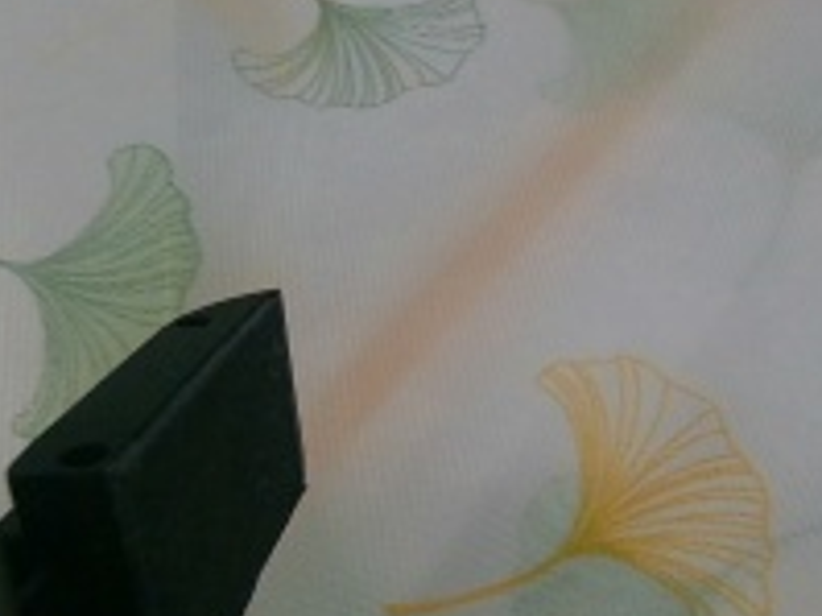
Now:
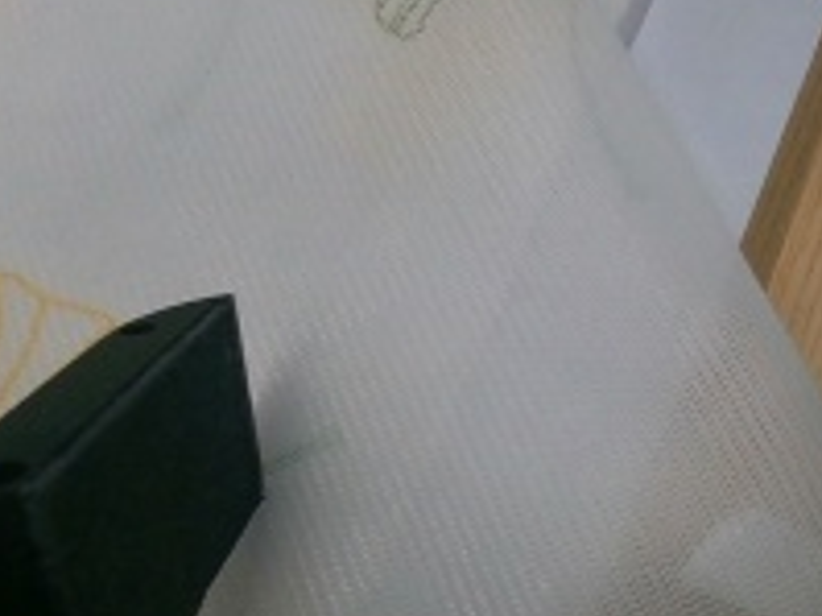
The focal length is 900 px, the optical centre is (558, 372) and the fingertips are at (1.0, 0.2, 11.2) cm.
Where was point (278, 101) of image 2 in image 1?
out of view
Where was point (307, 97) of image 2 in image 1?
out of view
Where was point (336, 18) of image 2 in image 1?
out of view
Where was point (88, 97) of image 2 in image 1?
[692, 255]
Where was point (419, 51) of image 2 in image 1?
out of view
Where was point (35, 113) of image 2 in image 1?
[656, 259]
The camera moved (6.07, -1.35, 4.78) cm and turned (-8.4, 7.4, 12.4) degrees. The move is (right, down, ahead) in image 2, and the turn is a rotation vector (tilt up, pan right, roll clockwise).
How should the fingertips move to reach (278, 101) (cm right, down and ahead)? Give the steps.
Match in image 1: out of view, so can't triangulate
Depth by eye ≈ 12.2 cm
Right of the camera = (x - centre x) × depth / focal length = (278 - 558) × 12.2 / 900 = -3.8 cm
Down from the camera = (y - centre y) × depth / focal length = (101 - 372) × 12.2 / 900 = -3.7 cm
Offset = (right, down, depth) - fingertips = (-3.8, -3.7, 12.2) - (1.0, 0.2, 11.2) = (-4.8, -3.9, 1.0) cm
Between the fingers? no
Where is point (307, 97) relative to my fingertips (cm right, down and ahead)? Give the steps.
Match in image 1: out of view, so can't triangulate
Depth by eye ≈ 12.2 cm
Right of the camera = (x - centre x) × depth / focal length = (307 - 558) × 12.2 / 900 = -3.4 cm
Down from the camera = (y - centre y) × depth / focal length = (97 - 372) × 12.2 / 900 = -3.7 cm
Offset = (right, down, depth) - fingertips = (-3.4, -3.7, 12.2) - (1.0, 0.2, 11.2) = (-4.4, -3.9, 1.0) cm
Between the fingers? no
